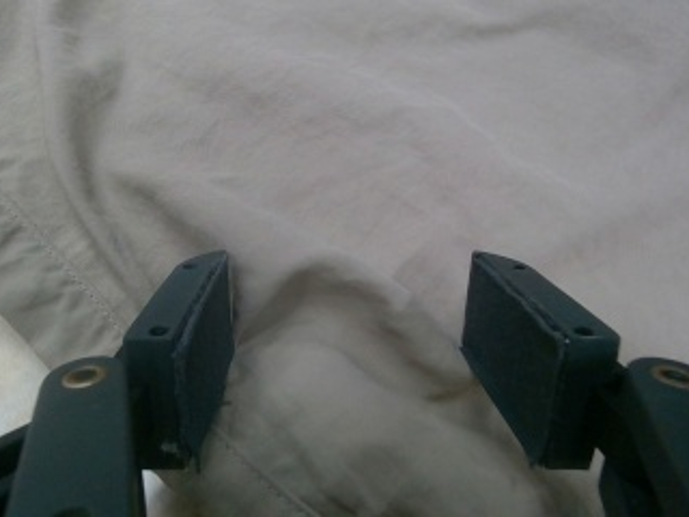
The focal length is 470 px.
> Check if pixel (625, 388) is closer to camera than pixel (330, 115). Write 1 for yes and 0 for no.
1
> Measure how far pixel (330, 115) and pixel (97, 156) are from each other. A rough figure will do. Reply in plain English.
Approximately 64mm.
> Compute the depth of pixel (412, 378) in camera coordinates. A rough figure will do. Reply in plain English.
About 99mm from the camera.
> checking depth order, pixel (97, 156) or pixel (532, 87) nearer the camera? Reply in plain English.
It's pixel (97, 156).
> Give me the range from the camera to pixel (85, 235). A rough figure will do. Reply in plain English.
It's about 95mm away.
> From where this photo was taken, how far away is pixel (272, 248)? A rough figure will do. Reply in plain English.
I'd estimate 102mm.
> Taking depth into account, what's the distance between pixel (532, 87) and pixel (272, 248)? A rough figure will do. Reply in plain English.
It's about 121mm.
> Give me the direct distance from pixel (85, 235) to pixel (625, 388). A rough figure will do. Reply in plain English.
~100mm
